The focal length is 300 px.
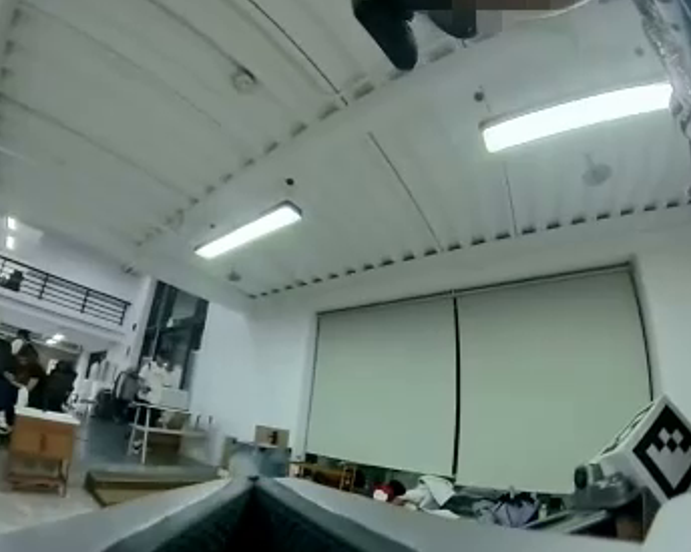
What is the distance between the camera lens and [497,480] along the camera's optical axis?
2.413m

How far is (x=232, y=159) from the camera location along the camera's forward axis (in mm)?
2148

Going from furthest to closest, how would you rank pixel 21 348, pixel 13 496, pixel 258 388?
pixel 258 388
pixel 21 348
pixel 13 496

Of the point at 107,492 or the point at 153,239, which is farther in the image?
the point at 153,239

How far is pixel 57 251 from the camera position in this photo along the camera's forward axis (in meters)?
4.823

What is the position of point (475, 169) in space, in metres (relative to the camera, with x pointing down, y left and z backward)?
(-0.781, -0.961, -2.281)

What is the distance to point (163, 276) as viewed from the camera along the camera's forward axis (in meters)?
3.341

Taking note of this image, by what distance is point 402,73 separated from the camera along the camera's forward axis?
165.2 centimetres

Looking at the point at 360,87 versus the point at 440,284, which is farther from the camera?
the point at 440,284

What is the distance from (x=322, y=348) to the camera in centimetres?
388.5

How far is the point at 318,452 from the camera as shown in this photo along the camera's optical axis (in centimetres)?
326.8

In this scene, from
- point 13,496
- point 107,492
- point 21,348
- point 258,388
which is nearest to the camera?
point 13,496

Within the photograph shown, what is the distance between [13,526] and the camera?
2.472ft

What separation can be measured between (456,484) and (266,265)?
3.163 metres

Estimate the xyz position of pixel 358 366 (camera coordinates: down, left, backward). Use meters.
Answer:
(1.053, -0.182, -3.551)

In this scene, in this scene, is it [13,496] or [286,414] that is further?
[286,414]

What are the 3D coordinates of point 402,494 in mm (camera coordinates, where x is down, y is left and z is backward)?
(2196, -723, -2735)

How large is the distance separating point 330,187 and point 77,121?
1991 millimetres

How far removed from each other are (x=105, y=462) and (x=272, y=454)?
2.109 m

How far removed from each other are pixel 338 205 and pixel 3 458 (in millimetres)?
3967

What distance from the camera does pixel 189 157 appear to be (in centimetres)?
208.1

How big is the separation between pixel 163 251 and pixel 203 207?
47.05 inches

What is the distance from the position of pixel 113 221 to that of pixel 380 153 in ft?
9.001
